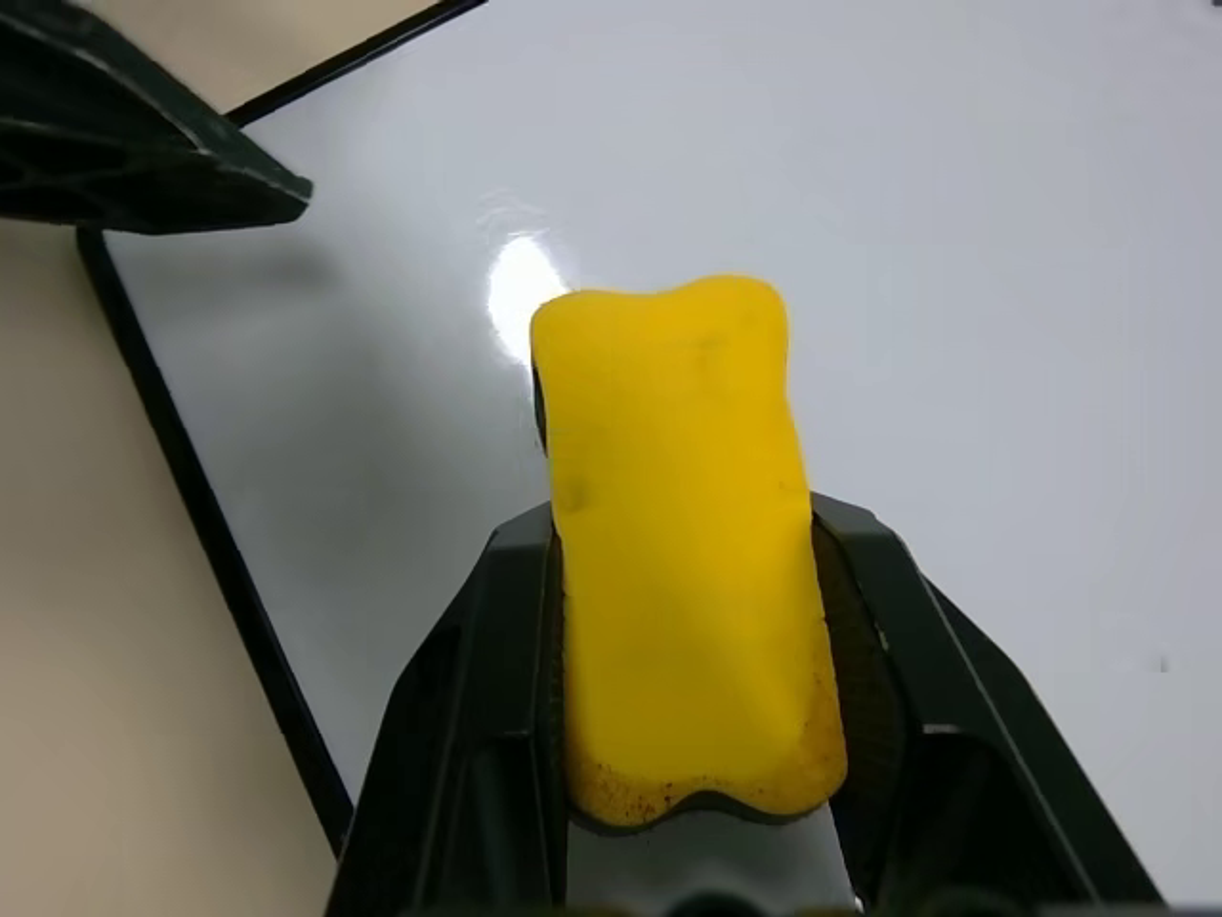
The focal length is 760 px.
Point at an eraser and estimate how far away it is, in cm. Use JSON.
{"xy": [682, 554], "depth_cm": 7.9}
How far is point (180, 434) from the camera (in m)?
0.114
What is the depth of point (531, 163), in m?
0.132
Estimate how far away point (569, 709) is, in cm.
7.4
